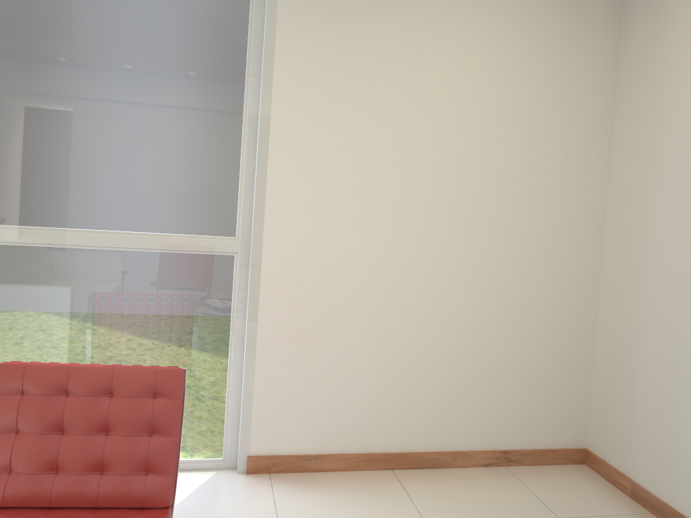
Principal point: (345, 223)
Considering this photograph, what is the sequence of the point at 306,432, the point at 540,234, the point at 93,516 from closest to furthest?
the point at 93,516, the point at 306,432, the point at 540,234

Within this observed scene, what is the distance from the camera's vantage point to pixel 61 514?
2.13 m

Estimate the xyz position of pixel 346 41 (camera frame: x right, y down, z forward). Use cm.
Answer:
(1, -99, 325)

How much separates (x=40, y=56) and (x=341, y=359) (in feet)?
7.30

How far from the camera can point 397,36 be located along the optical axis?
3.31 m

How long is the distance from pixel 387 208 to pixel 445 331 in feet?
2.61

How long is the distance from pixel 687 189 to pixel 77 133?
3.10 m

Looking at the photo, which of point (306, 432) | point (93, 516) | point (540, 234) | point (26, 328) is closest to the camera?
point (93, 516)

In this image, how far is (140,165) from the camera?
3.12 metres

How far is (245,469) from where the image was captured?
3247mm

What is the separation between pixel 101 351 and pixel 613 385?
287 cm

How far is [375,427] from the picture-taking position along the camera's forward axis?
339 cm

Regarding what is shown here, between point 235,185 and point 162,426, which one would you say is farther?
point 235,185

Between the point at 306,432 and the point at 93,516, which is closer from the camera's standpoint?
the point at 93,516

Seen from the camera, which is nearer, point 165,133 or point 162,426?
point 162,426

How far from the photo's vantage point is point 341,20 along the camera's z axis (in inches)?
127

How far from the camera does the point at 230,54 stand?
125 inches

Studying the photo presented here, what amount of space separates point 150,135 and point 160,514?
71.9 inches

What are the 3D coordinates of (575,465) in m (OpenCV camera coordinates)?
(1.41, 1.47, 3.65)

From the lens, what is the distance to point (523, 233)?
11.6 ft

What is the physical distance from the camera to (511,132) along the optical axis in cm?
347

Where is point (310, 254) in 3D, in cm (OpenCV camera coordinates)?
(-19, 17, 326)

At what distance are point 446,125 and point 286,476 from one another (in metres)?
2.13
